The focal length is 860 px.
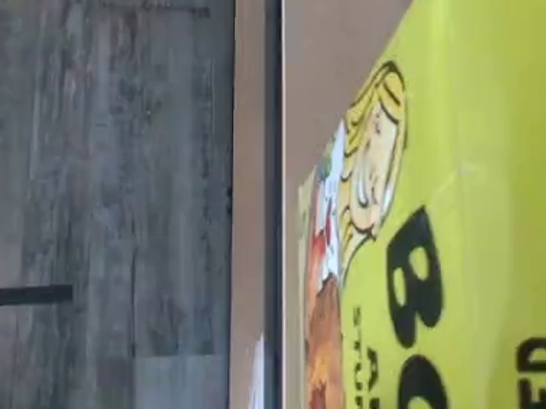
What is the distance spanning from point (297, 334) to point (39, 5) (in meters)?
0.895

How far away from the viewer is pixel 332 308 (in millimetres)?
205

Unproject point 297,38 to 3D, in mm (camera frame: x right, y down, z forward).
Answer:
(8, -57, 297)

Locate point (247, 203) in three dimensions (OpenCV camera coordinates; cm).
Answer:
(-2.8, -0.1, 95.3)

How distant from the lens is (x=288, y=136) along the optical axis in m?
0.288

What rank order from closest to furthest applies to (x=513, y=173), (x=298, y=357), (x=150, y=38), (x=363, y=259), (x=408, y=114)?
1. (x=513, y=173)
2. (x=408, y=114)
3. (x=363, y=259)
4. (x=298, y=357)
5. (x=150, y=38)

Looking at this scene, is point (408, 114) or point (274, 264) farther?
point (274, 264)

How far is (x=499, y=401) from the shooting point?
0.387ft

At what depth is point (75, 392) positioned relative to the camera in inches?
37.77

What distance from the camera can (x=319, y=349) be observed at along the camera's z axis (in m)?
0.220

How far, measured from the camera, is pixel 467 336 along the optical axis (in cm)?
12.1

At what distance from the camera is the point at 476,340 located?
120 millimetres

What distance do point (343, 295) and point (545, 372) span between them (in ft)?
0.252

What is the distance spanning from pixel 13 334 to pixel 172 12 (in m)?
0.422

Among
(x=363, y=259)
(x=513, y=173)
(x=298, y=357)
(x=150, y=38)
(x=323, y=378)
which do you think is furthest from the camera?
(x=150, y=38)

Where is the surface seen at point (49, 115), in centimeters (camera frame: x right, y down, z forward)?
(-25.9, -10.4, 103.5)

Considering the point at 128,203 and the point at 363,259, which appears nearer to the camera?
the point at 363,259

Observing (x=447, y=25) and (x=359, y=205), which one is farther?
(x=359, y=205)

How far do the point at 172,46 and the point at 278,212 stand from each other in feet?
2.668

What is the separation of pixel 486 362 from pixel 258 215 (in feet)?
2.727

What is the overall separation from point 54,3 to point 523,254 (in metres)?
1.026

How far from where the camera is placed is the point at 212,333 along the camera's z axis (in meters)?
0.987

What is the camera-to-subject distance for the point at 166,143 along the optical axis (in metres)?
1.038
